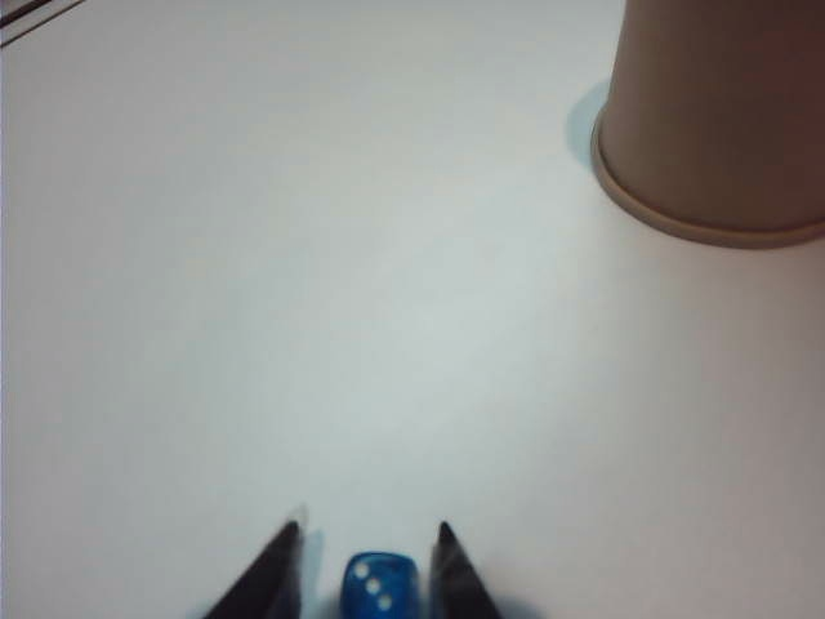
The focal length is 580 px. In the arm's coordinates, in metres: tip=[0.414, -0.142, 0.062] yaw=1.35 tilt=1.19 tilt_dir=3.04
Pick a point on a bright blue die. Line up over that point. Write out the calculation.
Bright blue die: pixel (379, 589)
Spot straight below the gripper: (390, 567)
Gap right in the image ≈ -0.001 m
Gap up in the image ≈ -0.003 m
Image right, in the arm's axes = (cos(yaw), sin(yaw)) = (cos(1.35), sin(1.35)) = (0.219, 0.976)
Image up, in the arm's axes = (-sin(yaw), cos(yaw)) = (-0.976, 0.219)
Move = gap right × image right + gap up × image up = -0.001 × (0.219, 0.976) + (-0.003) × (-0.976, 0.219) = (0.003, -0.002) m
New position = tip + move = (0.414, -0.142) + (0.003, -0.002) = (0.417, -0.144) m
Distance to move = √(0.003² + (-0.002)²) = 0.004 m
Already lined up (within 0.02 m)? 0.004 < 0.02, so yes
